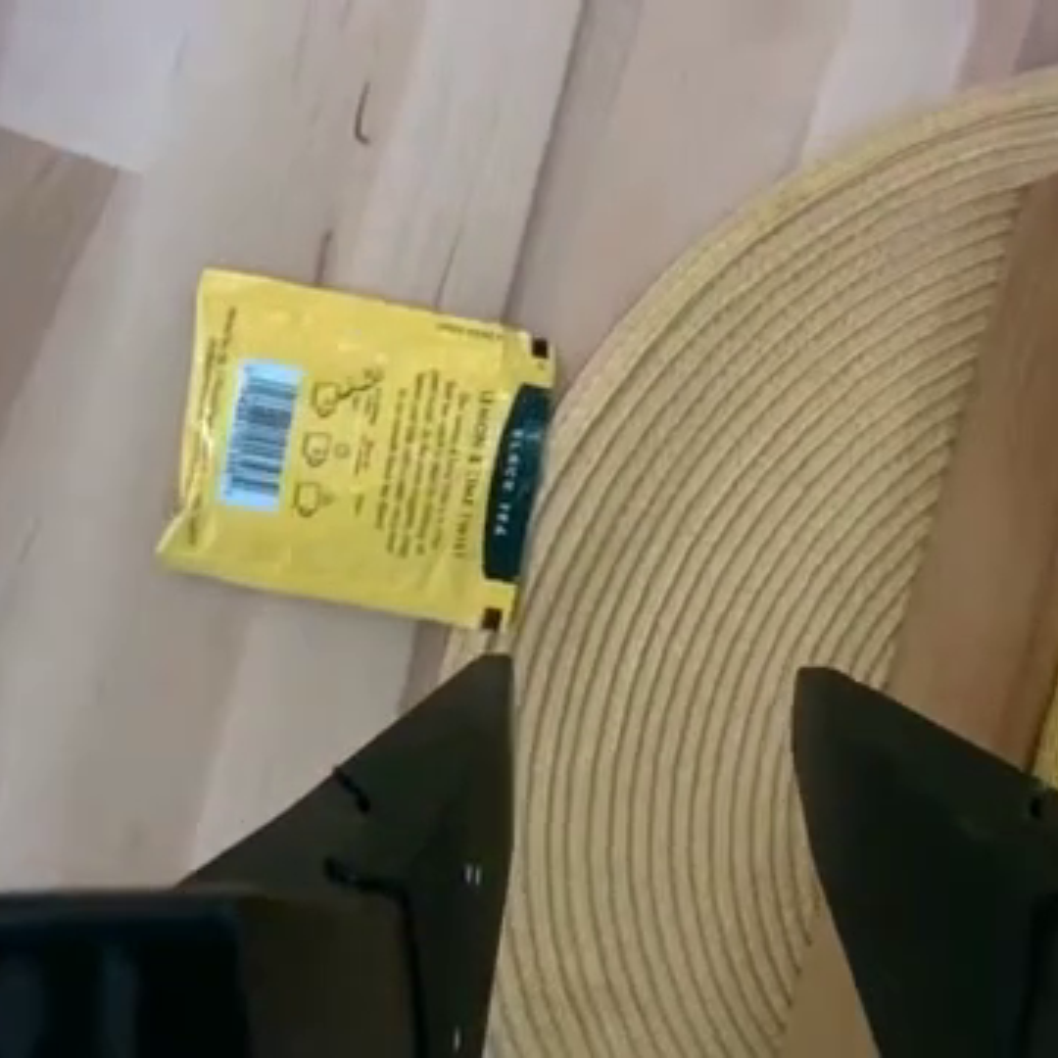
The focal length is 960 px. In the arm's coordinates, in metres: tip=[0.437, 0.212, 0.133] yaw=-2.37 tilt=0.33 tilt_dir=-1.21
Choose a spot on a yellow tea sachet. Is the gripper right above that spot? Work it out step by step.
Yellow tea sachet: pixel (362, 451)
Where the gripper would land: (565, 598)
Gap right in the picture ≈ -0.044 m
Gap up in the picture ≈ 0.033 m
Picture right, in the arm's axes = (cos(yaw), sin(yaw)) = (cos(-2.37), sin(-2.37)) = (-0.717, -0.697)
Picture up, in the arm's axes = (-sin(yaw), cos(yaw)) = (0.697, -0.717)
Move = gap right * picture right + gap up * picture up = -0.044 * (-0.717, -0.697) + 0.033 * (0.697, -0.717) = (0.055, 0.007) m
Goal = tip + move = (0.437, 0.212) + (0.055, 0.007) = (0.492, 0.219) m
Length of the move = sqrt(0.055^2 + 0.007^2) = 0.055 m
Lined up (within 0.02 m)? 0.055 >= 0.02, so no
